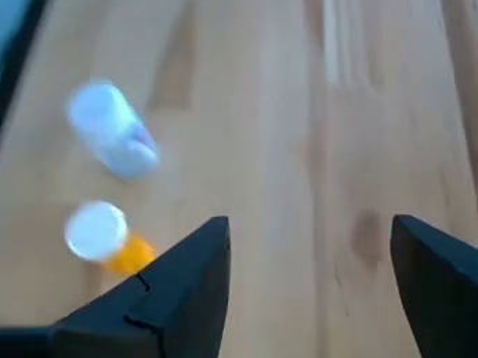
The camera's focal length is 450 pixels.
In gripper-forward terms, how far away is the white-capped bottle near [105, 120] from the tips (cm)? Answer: around 13.7 centimetres
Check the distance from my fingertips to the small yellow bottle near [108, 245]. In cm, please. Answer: around 13.3 centimetres
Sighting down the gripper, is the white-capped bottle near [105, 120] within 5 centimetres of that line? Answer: nope
